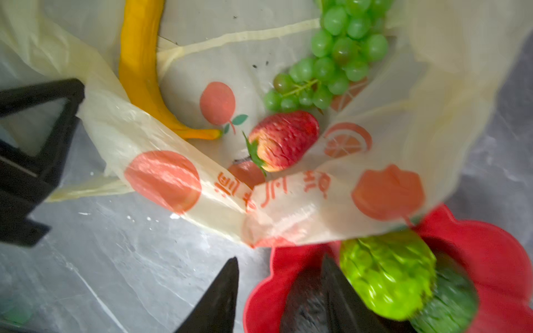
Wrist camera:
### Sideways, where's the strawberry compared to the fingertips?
Right 0.8cm

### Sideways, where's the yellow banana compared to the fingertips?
Left 14.0cm

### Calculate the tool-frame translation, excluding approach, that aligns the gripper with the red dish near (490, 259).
Right 18.7cm / down 5.8cm

